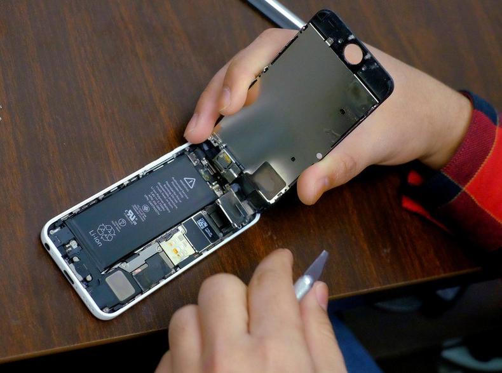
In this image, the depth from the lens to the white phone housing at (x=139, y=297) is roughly 17.3 in.
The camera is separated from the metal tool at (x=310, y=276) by 17.6 in.
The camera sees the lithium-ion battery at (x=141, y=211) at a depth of 17.8 in.
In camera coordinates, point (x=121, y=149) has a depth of 18.6 in.
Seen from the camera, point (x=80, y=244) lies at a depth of 17.4 in.
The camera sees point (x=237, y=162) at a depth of 18.5 in.
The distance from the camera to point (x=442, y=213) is 20.1 in.
